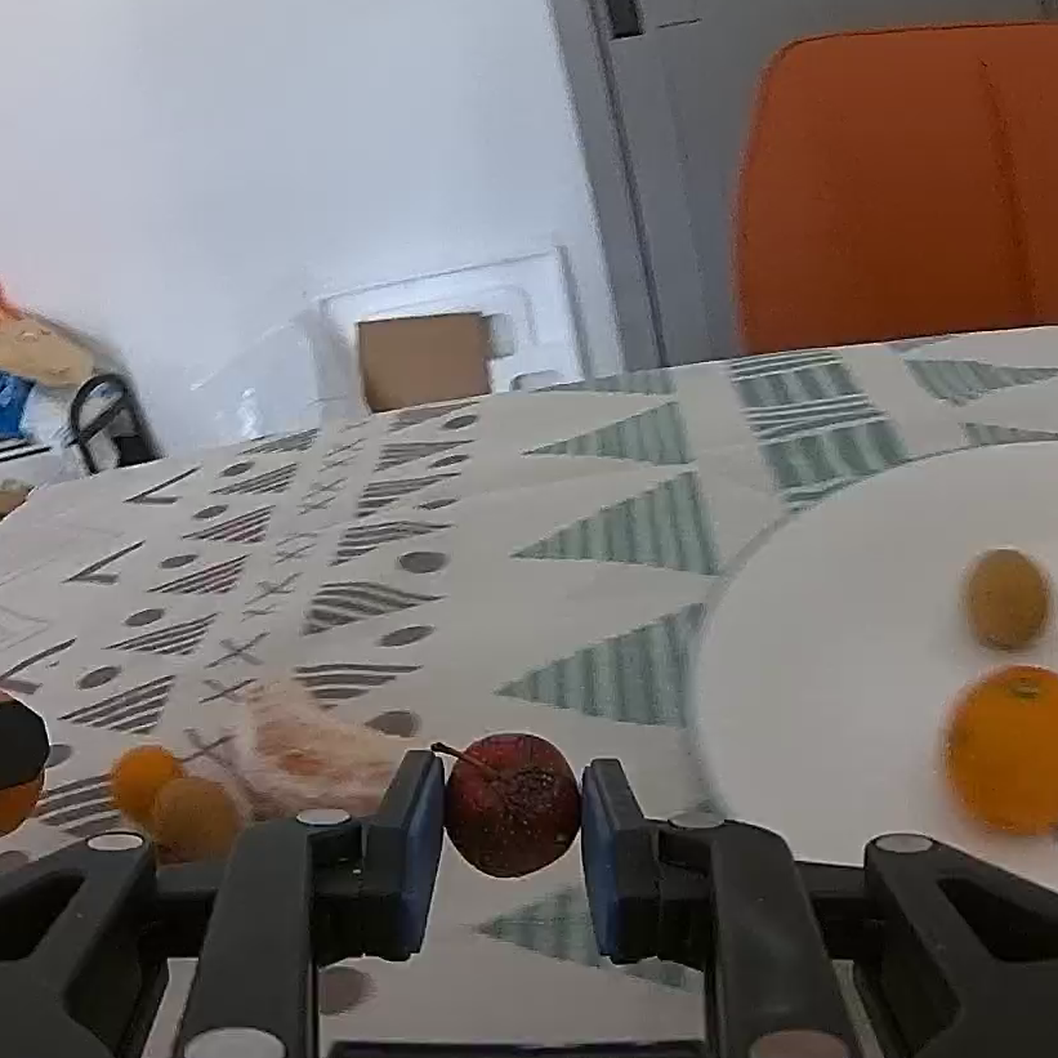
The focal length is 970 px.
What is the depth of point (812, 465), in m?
0.363
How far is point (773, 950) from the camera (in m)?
0.070
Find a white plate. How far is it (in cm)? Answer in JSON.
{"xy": [831, 664], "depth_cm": 24.4}
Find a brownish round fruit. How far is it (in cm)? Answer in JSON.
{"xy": [195, 821], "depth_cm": 24.6}
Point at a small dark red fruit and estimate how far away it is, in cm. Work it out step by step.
Position in the image: (509, 809)
Edge pixels: (508, 735), (515, 876)
Span in the image = √((515 - 508)² + (876 - 735)²) = 141 px
Actual span ≈ 1.9 cm
Distance = focal length × actual span / span in the image = 970 × 1.9 / 141 = 13.1 cm
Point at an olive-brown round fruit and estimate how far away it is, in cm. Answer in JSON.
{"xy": [1004, 588], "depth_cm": 24.1}
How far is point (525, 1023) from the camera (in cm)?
19.1
